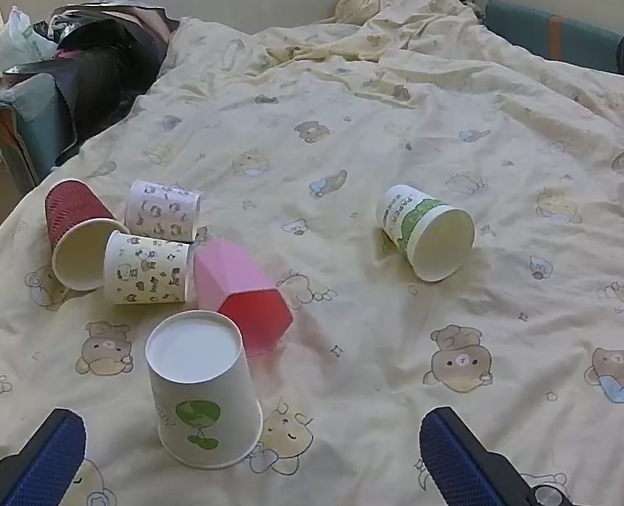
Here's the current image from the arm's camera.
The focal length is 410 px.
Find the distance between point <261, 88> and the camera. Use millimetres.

Approximately 898 millimetres.

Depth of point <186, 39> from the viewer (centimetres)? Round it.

Depth: 117 centimetres.

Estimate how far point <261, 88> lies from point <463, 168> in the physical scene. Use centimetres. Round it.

58 centimetres or so.

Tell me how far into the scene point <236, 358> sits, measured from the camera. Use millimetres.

Roughly 202 millimetres.

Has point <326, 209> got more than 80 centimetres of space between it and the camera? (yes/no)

No

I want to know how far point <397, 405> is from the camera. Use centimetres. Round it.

It's about 26 centimetres away.

